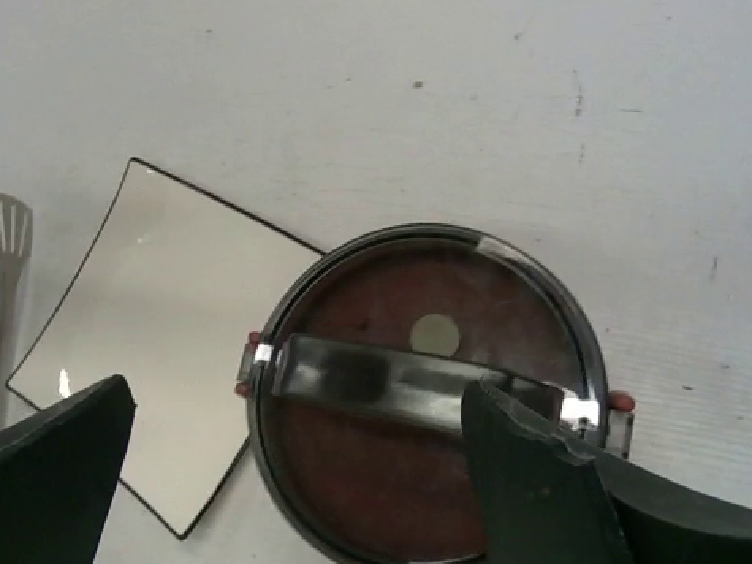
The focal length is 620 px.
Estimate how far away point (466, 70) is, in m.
0.433
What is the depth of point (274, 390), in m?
0.243
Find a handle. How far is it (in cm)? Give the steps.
Pixel: (413, 388)
Opposite edges: (413, 424), (427, 354)
Size in the image = √((427 − 413)² + (424 − 354)²) = 71 px
Physical size ≈ 2.5 cm
Distance from the camera = focal length × physical size / size in the image = 620 × 2.5 / 71 = 21.8 cm
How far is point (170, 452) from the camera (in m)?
0.446
